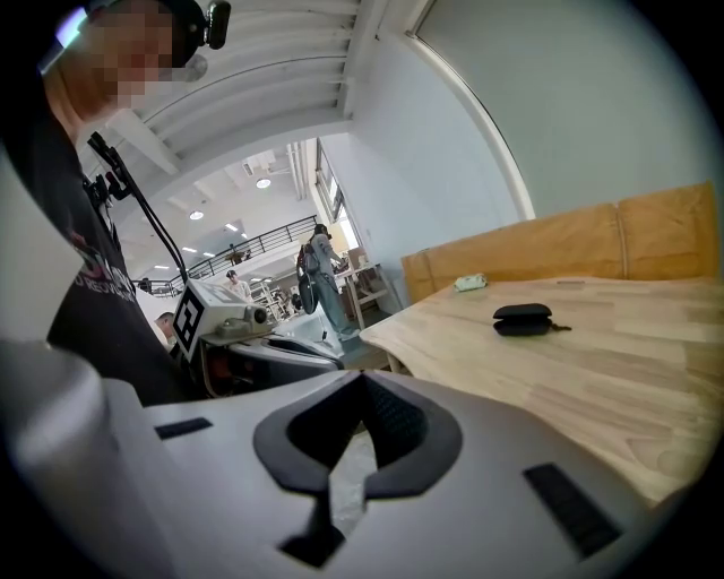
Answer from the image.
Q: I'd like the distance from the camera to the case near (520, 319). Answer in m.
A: about 0.364 m
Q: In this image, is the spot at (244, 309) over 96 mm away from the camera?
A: yes
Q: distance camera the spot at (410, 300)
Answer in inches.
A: about 65.2 in
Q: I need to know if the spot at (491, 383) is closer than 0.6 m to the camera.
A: yes
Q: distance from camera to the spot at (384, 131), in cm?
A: about 116.8 cm
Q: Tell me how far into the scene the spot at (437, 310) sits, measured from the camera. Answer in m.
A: about 0.745 m
